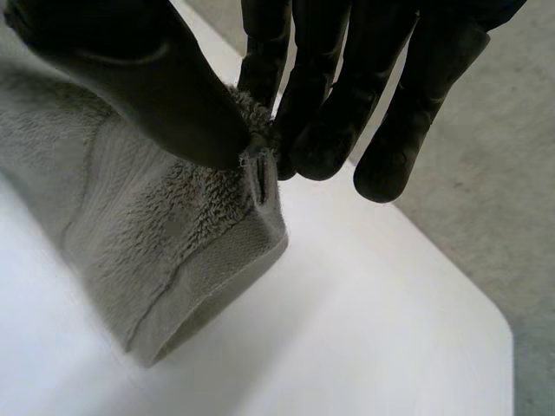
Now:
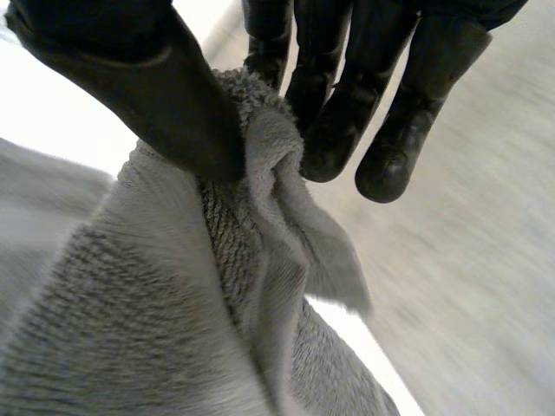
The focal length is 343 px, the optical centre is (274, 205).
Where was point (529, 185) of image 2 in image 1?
out of view
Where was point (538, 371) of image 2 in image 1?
[455, 130]
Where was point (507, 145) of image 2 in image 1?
out of view
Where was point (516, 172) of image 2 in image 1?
out of view
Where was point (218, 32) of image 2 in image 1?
out of view
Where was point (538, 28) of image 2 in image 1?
out of view
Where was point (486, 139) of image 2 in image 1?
out of view
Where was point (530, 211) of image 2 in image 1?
out of view
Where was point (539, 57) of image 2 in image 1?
out of view
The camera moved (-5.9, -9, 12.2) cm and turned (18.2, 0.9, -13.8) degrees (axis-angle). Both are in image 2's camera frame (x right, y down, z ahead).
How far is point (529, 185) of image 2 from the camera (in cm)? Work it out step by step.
In image 1: out of view, so can't triangulate
Estimated depth ≈ 48.3 cm
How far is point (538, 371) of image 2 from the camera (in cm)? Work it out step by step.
In image 1: (455, 130)
Lens distortion: small
Corrected for the turn = (455, 130) rotated by (-18.2, -0.9, 13.8) degrees = (448, 284)
Parallax in x = 448 - 538 = -90 px
Pixels from centre = 448 - 274 = 174 px
Depth = (focal length × move right - pixels from centre × move ahead) / parallax = (343 × (-5.9) - 174 × 12.2) / (-90) = (-2023.7 - 2122.8) / (-90) = -4146.5 / (-90) = 46.1 cm
